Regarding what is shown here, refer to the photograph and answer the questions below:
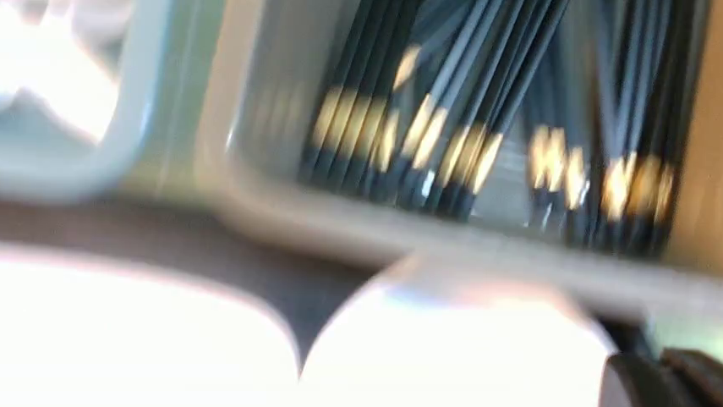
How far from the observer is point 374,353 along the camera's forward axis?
0.341 meters

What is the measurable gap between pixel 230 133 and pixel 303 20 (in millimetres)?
64

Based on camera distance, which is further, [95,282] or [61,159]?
[95,282]

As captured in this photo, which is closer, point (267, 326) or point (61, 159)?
point (61, 159)

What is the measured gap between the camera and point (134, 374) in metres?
0.356

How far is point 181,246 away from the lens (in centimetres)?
35.9

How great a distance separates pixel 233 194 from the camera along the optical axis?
27.6 cm

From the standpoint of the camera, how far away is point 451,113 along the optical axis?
33.9 cm

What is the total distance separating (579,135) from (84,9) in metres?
0.225

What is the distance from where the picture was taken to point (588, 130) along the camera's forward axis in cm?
33.7

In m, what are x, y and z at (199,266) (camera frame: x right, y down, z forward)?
(-0.075, 0.029, 0.357)

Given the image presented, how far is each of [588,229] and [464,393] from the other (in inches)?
3.63

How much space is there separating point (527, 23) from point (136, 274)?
0.692 feet

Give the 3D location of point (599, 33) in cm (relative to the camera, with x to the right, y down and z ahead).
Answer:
(10.6, -7.6, 34.1)

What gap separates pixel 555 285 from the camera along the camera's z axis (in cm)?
26.7

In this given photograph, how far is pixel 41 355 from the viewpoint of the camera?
0.361 meters

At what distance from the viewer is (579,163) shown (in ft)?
1.104

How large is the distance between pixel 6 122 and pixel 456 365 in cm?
23.1

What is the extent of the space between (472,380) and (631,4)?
182 millimetres

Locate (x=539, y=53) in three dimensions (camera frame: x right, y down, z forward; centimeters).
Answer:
(7.8, -6.6, 33.8)
